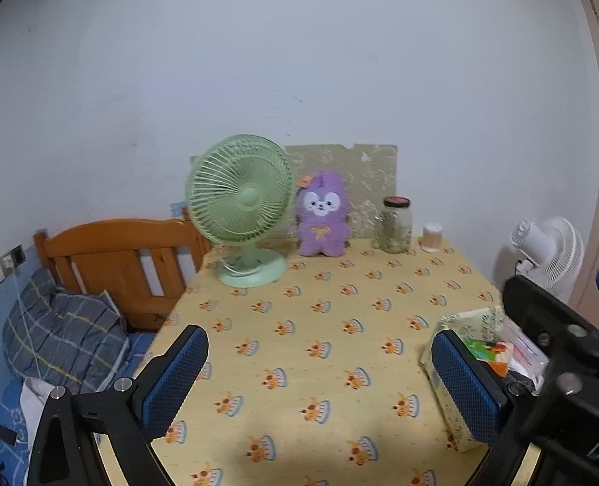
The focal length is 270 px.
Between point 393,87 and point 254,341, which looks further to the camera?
point 393,87

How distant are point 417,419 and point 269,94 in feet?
2.51

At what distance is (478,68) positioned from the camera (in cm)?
56.5

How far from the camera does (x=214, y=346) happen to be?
0.41 metres

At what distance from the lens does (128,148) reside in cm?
69.9

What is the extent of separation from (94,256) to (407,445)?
1104 mm

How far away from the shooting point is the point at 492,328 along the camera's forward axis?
0.30 metres

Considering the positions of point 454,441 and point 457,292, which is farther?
point 457,292

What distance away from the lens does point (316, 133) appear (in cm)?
68.7

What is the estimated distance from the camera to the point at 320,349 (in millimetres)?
399

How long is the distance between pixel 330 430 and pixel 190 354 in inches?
10.33

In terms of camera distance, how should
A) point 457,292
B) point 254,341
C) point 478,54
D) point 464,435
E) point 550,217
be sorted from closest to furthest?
point 464,435, point 254,341, point 457,292, point 478,54, point 550,217

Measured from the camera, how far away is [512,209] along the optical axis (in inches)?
28.71

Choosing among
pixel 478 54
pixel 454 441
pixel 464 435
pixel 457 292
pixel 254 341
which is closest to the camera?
pixel 464 435

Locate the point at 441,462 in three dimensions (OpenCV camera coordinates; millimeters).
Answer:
(152, 244, 193)

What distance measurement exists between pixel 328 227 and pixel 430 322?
0.34 meters

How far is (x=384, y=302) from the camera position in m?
0.50

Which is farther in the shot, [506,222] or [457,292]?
[506,222]

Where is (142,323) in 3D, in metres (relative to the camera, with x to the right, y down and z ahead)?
(-0.627, 0.308, 0.906)

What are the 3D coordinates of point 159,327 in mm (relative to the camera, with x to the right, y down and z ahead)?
(-546, 321, 910)

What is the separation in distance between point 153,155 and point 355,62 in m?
0.64

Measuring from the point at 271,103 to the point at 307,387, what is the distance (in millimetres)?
665

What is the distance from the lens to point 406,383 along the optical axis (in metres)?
0.32
